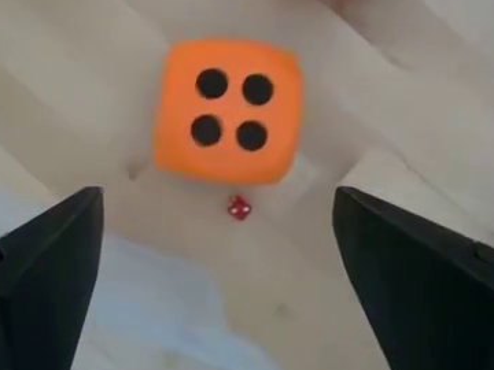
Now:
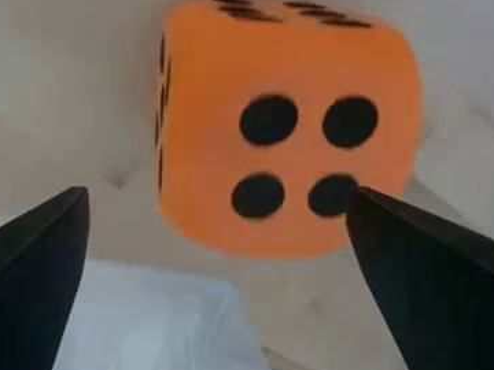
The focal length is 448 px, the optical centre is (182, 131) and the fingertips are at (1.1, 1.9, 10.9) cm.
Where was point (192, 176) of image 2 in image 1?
[170, 114]
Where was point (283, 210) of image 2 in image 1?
[221, 141]
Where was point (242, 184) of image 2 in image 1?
[196, 121]
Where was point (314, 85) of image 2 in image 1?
[237, 66]
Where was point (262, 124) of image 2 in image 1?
[208, 84]
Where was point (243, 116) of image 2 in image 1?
[198, 79]
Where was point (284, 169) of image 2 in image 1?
[221, 114]
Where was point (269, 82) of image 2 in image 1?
[212, 62]
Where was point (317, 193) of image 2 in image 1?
[241, 132]
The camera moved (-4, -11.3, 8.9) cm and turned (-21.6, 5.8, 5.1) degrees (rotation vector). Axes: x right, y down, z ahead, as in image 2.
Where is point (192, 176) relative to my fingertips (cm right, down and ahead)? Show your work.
In image 1: (170, 114)
Lens distortion: small
Without the rotation = (170, 114) rotated by (21.6, -5.8, -5.1) degrees = (111, -64)
Disparity in y = -64 - 176 = -240 px
Pixels from centre = -64 - 131 = -195 px
Depth = (focal length × move down - pixels from centre × move ahead) / disparity = (448 × (-11.3) - (-195) × 8.9) / (-240) = (-5062.4 - (-1735.5)) / (-240) = -3326.9 / (-240) = 13.9 cm
Right of the camera = (x - centre x) × depth / focal length = (192 - 182) × 13.9 / 448 = 0.3 cm
Down from the camera = (y - centre y) × depth / focal length = (176 - 131) × 13.9 / 448 = 1.4 cm
From the fingertips = (right, down, depth) - fingertips = (0.3, 1.4, 13.9) - (1.1, 1.9, 10.9) = (-0.8, -0.5, 3.0) cm
Between the fingers? no
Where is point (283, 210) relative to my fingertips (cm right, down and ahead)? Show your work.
In image 1: (221, 141)
Lens distortion: small
Without the rotation = (221, 141) rotated by (21.6, -5.8, -5.1) degrees = (169, -36)
Disparity in y = -36 - 210 = -246 px
Pixels from centre = -36 - 131 = -167 px
Depth = (focal length × move down - pixels from centre × move ahead) / disparity = (448 × (-11.3) - (-167) × 8.9) / (-246) = (-5062.4 - (-1486.3)) / (-246) = -3576.1 / (-246) = 14.5 cm
Right of the camera = (x - centre x) × depth / focal length = (283 - 182) × 14.5 / 448 = 3.3 cm
Down from the camera = (y - centre y) × depth / focal length = (210 - 131) × 14.5 / 448 = 2.6 cm
From the fingertips = (right, down, depth) - fingertips = (3.3, 2.6, 14.5) - (1.1, 1.9, 10.9) = (2.2, 0.7, 3.6) cm
Between the fingers? no
